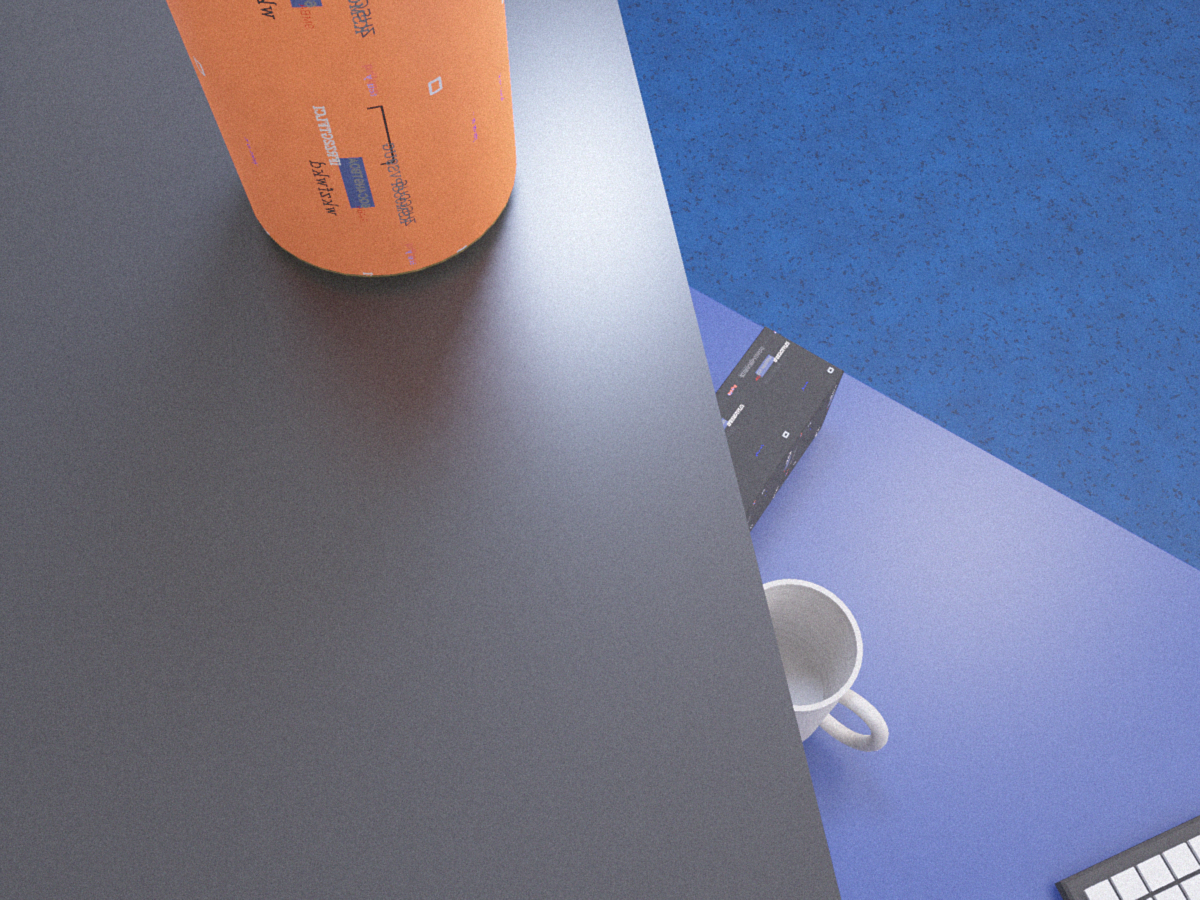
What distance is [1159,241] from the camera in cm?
178.2

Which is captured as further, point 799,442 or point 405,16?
point 799,442

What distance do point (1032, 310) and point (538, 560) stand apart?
5.302ft

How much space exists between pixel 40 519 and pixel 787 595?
50.0 cm

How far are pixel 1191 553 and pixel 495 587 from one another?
1533 millimetres

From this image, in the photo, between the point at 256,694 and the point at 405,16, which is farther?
the point at 256,694

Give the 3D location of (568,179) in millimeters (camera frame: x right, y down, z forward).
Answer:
(-9, -76, 319)

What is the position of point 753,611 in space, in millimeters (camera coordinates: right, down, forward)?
(36, 37, 265)

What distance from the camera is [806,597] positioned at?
27.45 inches

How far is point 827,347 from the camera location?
1690 millimetres

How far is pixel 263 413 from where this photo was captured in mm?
286

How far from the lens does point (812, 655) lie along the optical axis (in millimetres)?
764

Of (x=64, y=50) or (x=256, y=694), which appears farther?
(x=64, y=50)

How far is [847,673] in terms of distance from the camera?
683 millimetres

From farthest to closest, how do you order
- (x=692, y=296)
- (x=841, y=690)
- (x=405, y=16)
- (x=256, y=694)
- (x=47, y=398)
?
(x=692, y=296)
(x=841, y=690)
(x=47, y=398)
(x=256, y=694)
(x=405, y=16)

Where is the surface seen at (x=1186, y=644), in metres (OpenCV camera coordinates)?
(0.402, 0.133, 0.783)

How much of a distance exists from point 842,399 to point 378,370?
621mm

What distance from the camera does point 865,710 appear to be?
664 millimetres

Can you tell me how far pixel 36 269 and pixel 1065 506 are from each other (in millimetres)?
720

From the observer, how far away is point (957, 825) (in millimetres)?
728

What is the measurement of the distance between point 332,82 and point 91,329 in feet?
0.350

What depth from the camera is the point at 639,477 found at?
0.279m

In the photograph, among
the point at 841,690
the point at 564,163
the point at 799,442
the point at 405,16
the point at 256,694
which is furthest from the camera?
the point at 799,442
